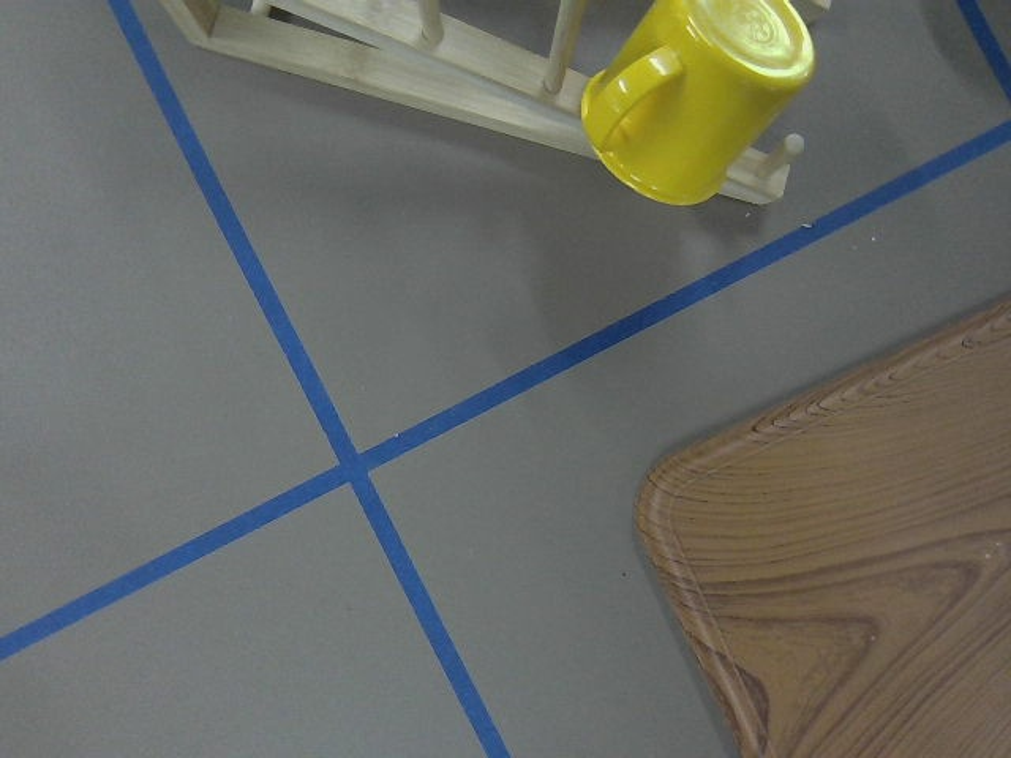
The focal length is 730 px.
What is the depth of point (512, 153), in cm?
38.0
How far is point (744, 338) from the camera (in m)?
0.38
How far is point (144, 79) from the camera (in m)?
0.38
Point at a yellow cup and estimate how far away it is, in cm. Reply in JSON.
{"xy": [703, 75], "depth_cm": 27.1}
